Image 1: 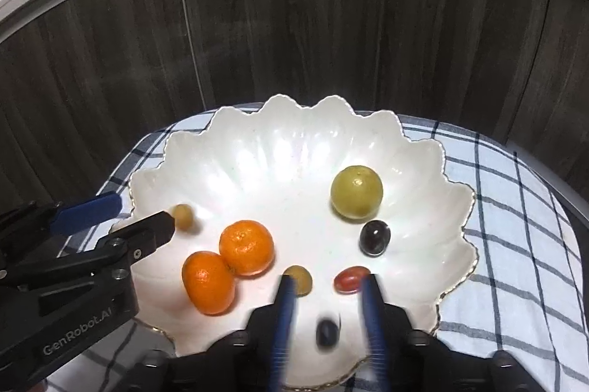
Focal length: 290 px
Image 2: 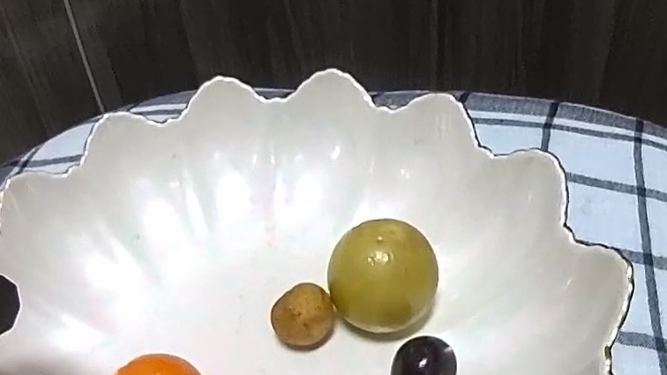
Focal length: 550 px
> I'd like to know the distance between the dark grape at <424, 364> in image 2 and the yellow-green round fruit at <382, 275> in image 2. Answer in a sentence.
I'd say 3.8 centimeters.
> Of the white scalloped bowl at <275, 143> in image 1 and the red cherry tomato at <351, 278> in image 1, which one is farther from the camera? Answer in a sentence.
The white scalloped bowl, it's more distant.
